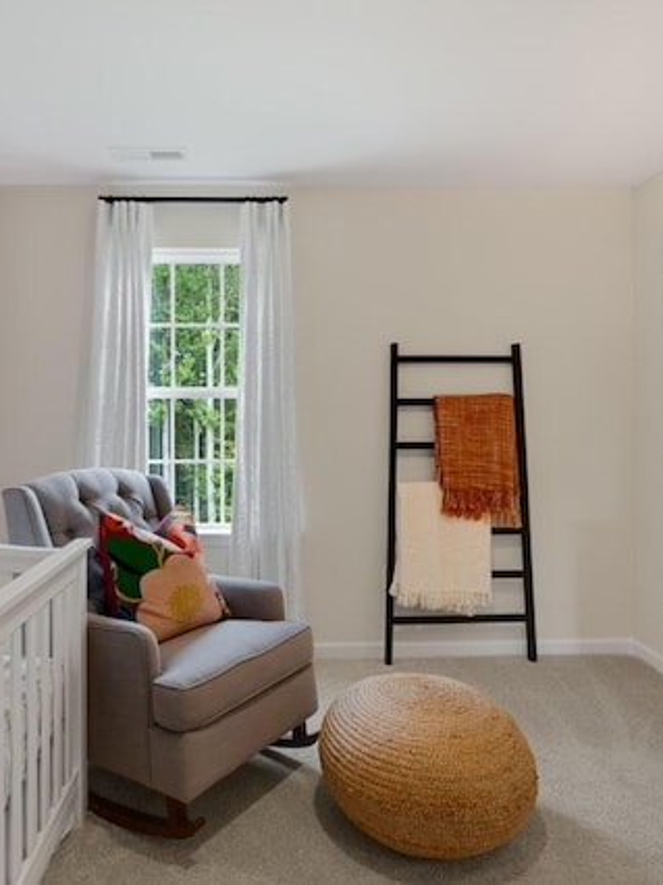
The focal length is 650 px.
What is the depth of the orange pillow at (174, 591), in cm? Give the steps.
Endpoints: (136, 620), (215, 585)
True size ≈ 28.1 cm
Size in pixels = √((215 - 136)² + (620 - 585)²) = 86 px
Depth = focal length · true size / size in pixels = 650 · 28.1 / 86 = 212.4 cm
